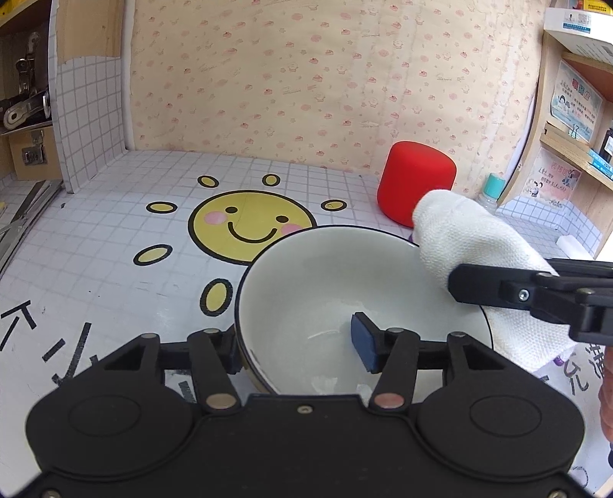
I'd like the distance from the camera to the spot at (171, 107). Use inches. Roughly is fine. Reply in plain English.
The image puts the spot at (171, 107) at a depth of 13 in.
Next: the spot at (399, 165) or the spot at (428, 472), which is closer to the camera? Reply in plain English.
Comparing how far the spot at (399, 165) and the spot at (428, 472) are from the camera, the nearer is the spot at (428, 472).
What distance separates the spot at (321, 270) from the camera in inches? Roughly is fine. Reply in plain English.
The camera sees the spot at (321, 270) at a depth of 6 in.
Give me the range from the camera to the spot at (209, 254). Use inches. Roughly is fine. Reply in plain English.
The spot at (209, 254) lies at roughly 9 in from the camera.
From this vantage point, how far off is the spot at (426, 94) in inches? Roughly is fine. Reply in plain English.
The camera depth at the spot at (426, 94) is 12 in.
What's the camera depth reading for the spot at (247, 151) in inches? Roughly is fine. Reply in plain English.
Relative to the camera, the spot at (247, 151) sits at a depth of 15 in.
